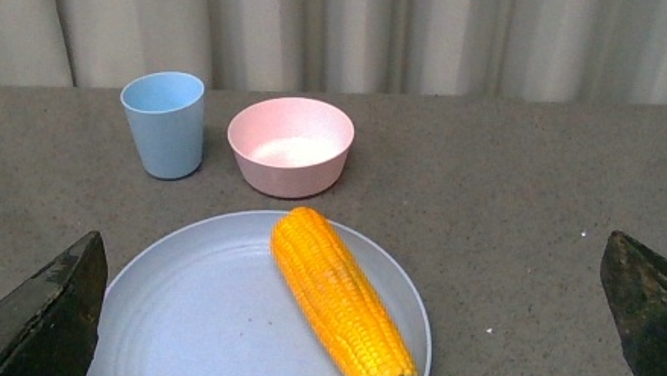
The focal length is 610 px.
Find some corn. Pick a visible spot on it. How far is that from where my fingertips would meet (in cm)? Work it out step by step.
Where the fingertips would meet: at (340, 247), depth ~ 10.0 cm
Corn: at (347, 305), depth ~ 38.5 cm
Forward = object depth - fingertip depth = 38.5 - 10.0 = 28.5 cm
Right of the fingertips ~ 2.7 cm
Down from the fingertips ~ 10.1 cm
Straight-line distance = sqrt(forward**2 + right**2 + down**2) = sqrt(28.5**2 + 2.7**2 + 10.1**2) = 30.4 cm
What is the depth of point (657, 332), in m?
0.086
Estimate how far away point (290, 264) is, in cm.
43.1
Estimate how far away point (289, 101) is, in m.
0.632
